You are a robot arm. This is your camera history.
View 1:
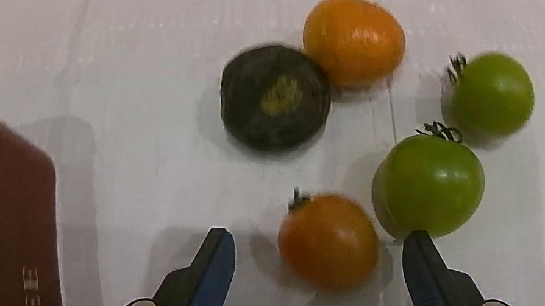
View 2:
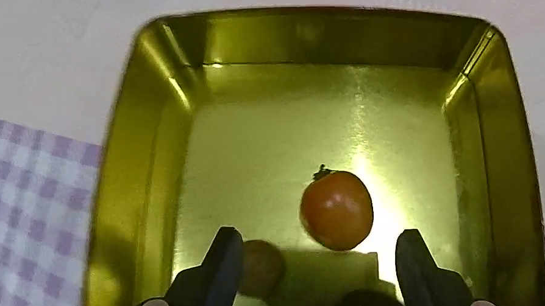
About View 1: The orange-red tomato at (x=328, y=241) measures 31 millimeters across.
